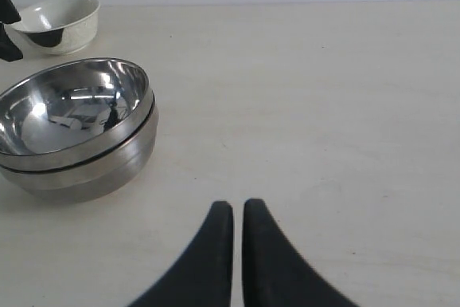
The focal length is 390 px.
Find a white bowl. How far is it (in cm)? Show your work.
Location: (65, 16)
Endpoints: (17, 31), (97, 22)
Span in pixels = √((97 − 17)² + (31 − 22)²) = 81 px
True span ≈ 11.4 cm
Depth = focal length × true span ÷ span in pixels = 390 × 11.4 ÷ 81 = 54.9 cm
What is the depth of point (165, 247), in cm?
30.6
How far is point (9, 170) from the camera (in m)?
0.308
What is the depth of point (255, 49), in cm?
54.1
